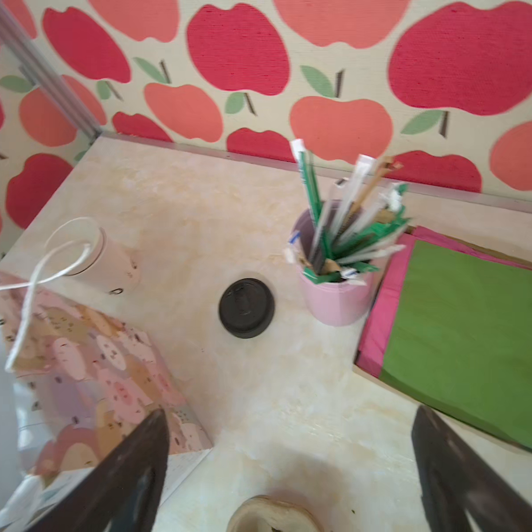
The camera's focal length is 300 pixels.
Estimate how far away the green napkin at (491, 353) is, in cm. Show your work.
Physical span ≈ 19.8 cm
Edge pixels: (475, 426), (511, 266)
Span in pixels = sqrt((511 - 475)^2 + (426 - 266)^2) = 164 px
Depth = focal length * physical span / span in pixels = 300 * 19.8 / 164 = 36.2 cm
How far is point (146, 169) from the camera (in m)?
0.679
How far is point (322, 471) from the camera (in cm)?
37.7
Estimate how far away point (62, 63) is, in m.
0.627
